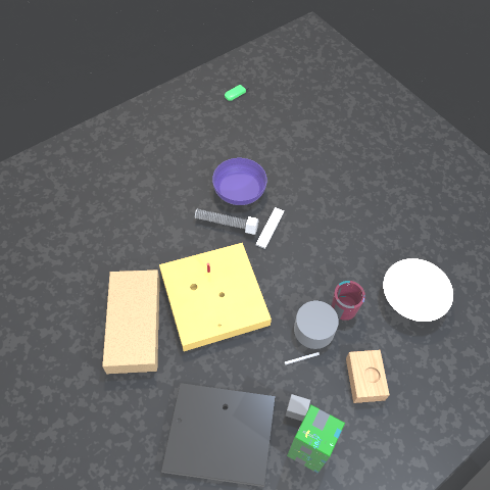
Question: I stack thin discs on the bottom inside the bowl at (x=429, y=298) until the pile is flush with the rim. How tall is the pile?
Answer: 2.9 cm.

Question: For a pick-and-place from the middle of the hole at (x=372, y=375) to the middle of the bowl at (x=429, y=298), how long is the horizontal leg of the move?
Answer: 15.0 cm.

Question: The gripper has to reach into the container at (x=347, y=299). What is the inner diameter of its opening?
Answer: 3.6 cm.

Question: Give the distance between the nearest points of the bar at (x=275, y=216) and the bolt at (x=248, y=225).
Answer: 0.8 cm.

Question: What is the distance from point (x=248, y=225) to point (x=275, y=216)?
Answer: 5.5 cm.

